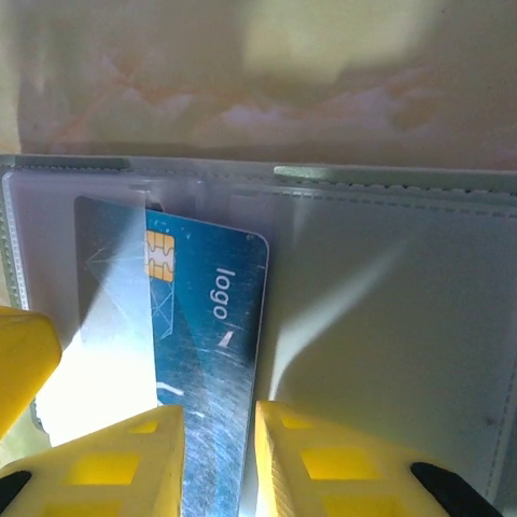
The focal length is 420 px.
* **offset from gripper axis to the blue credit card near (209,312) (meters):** left 0.002 / up 0.022
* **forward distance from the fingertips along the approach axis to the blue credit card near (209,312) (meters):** 0.010
